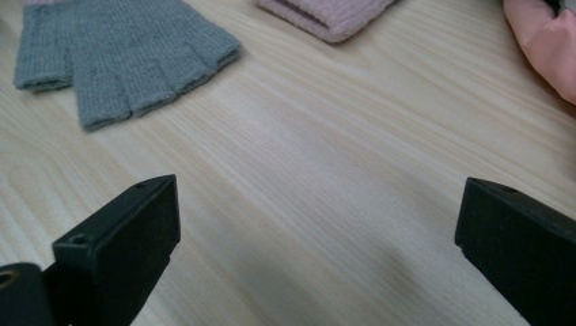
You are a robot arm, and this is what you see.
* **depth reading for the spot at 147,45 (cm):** 17.0
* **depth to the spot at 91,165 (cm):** 14.2
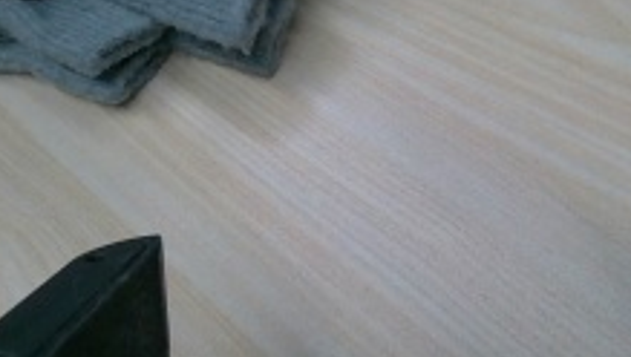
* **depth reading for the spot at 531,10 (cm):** 18.5
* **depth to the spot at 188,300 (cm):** 15.2
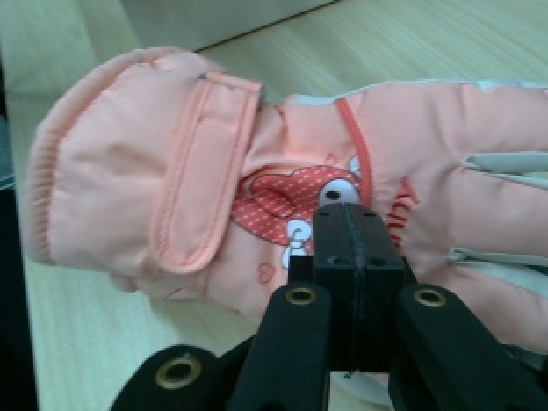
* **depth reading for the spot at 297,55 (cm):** 30.5
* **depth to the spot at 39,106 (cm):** 31.7
